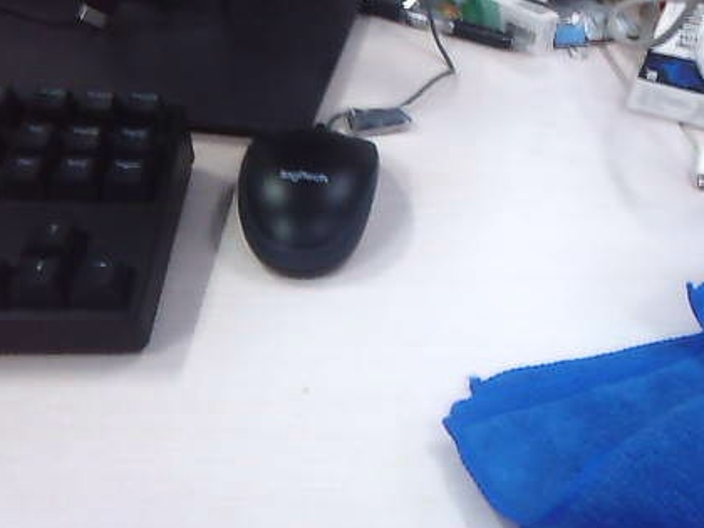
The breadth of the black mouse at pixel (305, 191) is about 57 mm.
